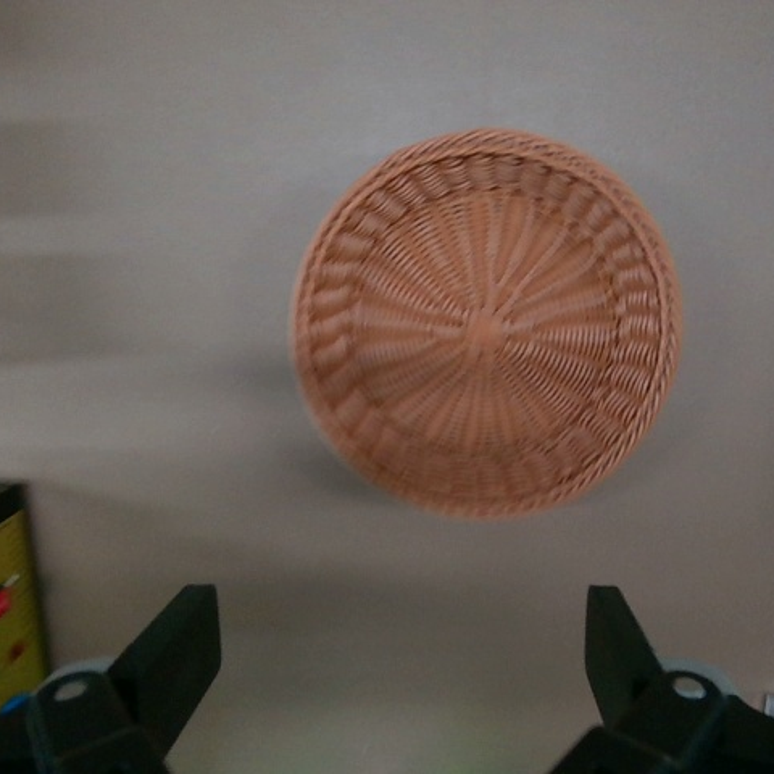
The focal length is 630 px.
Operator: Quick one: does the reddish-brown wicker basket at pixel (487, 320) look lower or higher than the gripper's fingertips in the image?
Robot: The reddish-brown wicker basket at pixel (487, 320) is higher in the image.
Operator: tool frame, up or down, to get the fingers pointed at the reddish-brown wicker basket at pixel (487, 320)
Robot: The gripper should go up.
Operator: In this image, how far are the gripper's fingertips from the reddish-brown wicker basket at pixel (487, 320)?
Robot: Estimated at 36.5 centimetres.
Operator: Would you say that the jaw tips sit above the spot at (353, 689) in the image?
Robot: Yes.
